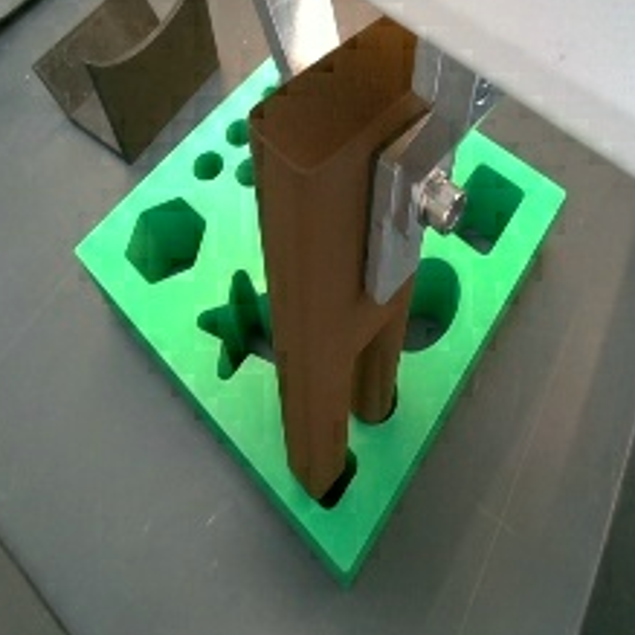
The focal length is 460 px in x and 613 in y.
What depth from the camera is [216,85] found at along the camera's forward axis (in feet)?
1.42

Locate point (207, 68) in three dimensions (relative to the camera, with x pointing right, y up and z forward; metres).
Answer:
(-0.103, 0.176, 0.431)

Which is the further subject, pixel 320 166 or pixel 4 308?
pixel 4 308

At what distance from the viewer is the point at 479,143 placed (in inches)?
12.36

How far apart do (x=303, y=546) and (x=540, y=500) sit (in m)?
0.14

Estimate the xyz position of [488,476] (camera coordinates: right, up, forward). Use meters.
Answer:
(0.105, -0.073, 0.274)

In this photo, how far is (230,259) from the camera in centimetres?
28.8

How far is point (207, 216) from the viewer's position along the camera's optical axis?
0.30 meters

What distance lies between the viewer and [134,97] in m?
0.38

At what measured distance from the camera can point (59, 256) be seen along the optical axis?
36.1 cm

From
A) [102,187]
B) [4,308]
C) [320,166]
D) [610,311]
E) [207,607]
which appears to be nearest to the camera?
[320,166]

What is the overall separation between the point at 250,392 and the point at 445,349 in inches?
4.33

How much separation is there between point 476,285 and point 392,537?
0.402ft

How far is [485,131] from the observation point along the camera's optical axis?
389 millimetres

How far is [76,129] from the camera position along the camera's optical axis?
0.42 metres

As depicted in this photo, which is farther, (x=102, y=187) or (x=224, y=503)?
(x=102, y=187)

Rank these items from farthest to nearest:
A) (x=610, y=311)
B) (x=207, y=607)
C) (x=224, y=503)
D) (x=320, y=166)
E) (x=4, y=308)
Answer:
(x=4, y=308), (x=610, y=311), (x=224, y=503), (x=207, y=607), (x=320, y=166)

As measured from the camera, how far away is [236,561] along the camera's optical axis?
0.864 ft

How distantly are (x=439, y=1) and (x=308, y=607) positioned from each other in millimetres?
240

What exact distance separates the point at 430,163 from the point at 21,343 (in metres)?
0.32

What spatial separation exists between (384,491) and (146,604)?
14.7 cm

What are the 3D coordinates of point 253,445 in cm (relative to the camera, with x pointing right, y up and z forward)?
(-3.3, -5.1, 23.9)
